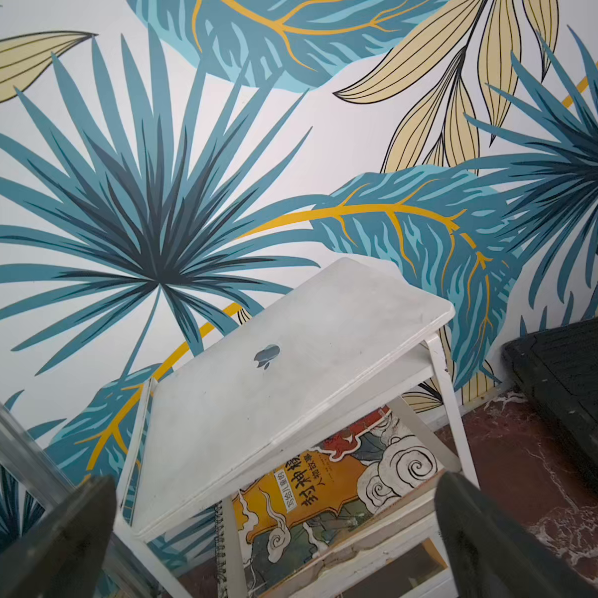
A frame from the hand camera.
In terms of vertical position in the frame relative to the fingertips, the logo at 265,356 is further up.
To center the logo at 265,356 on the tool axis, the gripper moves 0.8 cm to the left and 12.4 cm down.
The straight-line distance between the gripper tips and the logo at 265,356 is 26.0 cm.
